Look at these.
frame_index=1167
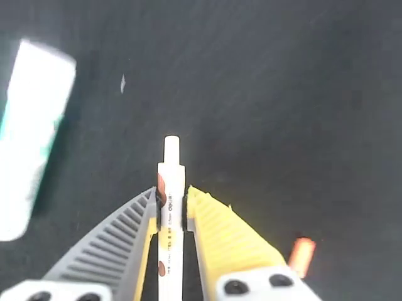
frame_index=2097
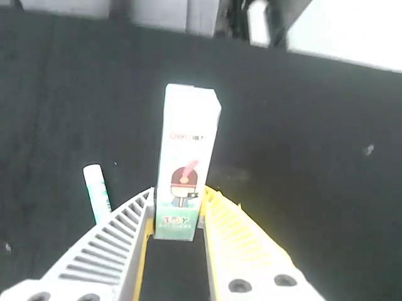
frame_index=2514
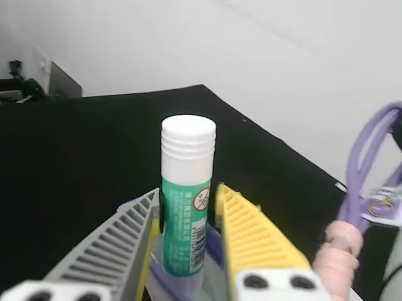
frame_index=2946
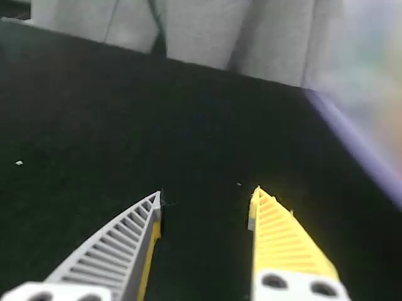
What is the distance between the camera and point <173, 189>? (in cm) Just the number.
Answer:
25.8
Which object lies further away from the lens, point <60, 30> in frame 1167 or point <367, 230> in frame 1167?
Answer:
point <367, 230> in frame 1167
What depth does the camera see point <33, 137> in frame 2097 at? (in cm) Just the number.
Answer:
36.3
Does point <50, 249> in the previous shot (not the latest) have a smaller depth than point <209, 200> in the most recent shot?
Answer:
no
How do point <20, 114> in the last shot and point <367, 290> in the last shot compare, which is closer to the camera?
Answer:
point <367, 290> in the last shot
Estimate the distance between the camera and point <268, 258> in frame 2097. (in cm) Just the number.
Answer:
8.7
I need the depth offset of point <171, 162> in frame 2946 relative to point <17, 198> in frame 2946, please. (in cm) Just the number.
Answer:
5.1
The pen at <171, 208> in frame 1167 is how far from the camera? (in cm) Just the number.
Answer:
13.6
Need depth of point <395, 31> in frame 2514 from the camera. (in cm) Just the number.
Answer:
41.8
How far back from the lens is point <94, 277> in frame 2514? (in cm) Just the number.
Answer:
7.9
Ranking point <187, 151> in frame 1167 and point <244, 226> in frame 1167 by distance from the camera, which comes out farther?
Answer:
point <187, 151> in frame 1167
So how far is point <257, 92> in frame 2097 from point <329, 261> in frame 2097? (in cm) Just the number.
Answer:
27.0
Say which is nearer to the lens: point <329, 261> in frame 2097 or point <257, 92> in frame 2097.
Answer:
point <329, 261> in frame 2097
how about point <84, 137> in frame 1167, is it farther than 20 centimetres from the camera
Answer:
no
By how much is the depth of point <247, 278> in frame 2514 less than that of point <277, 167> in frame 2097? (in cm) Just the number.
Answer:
35.0
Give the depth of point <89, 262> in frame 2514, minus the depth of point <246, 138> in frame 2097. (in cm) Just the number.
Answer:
-34.8
